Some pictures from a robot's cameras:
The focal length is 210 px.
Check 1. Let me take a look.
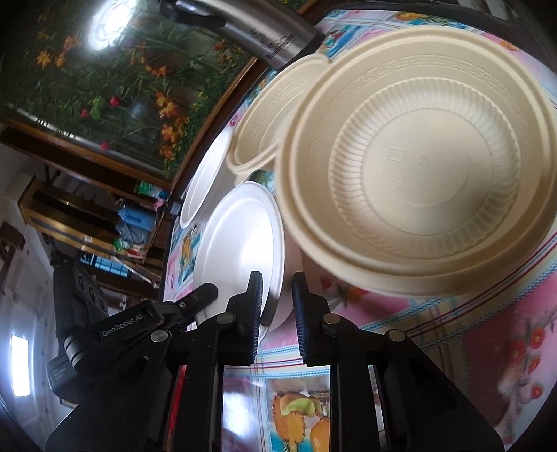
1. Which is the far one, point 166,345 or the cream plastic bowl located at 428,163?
cream plastic bowl located at 428,163
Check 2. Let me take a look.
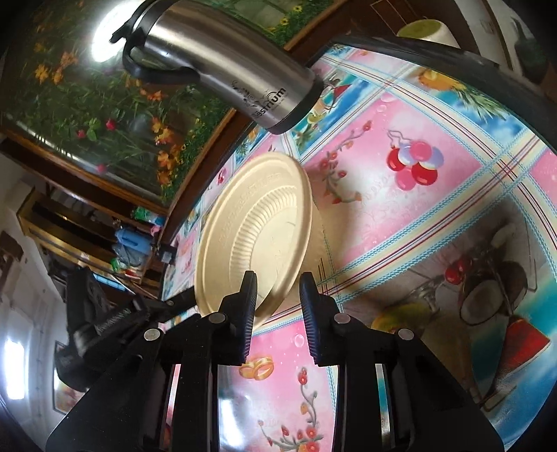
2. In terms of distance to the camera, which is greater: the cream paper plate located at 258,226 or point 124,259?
point 124,259
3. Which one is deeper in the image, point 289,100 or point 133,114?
point 133,114
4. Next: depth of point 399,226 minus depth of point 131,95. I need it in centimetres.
-69.4
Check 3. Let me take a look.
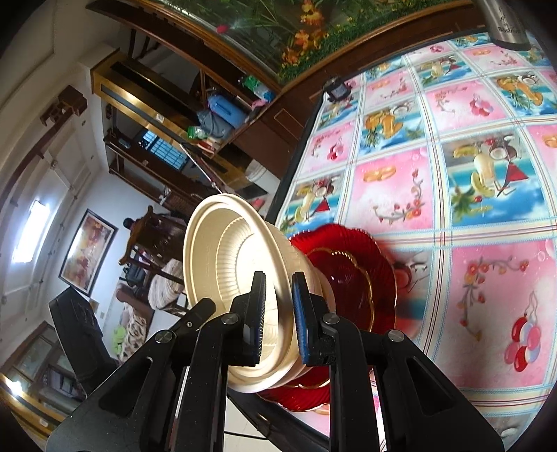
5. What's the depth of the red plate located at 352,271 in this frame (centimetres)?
20.3
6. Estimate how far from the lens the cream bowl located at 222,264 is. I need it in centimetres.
20.9
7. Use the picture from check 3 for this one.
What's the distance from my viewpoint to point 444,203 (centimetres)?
17.5
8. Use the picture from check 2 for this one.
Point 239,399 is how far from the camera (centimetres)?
16.1
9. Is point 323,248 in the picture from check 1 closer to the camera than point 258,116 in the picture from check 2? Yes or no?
Yes
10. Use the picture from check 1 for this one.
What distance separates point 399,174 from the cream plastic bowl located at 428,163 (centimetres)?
2.1
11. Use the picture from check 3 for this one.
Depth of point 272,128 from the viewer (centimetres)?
140.9
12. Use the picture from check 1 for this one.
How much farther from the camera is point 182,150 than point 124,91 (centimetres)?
41.2
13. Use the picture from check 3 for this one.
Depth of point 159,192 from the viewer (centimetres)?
411.9
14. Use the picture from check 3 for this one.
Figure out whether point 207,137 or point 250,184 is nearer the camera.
point 207,137
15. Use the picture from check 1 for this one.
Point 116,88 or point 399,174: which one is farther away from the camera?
point 116,88
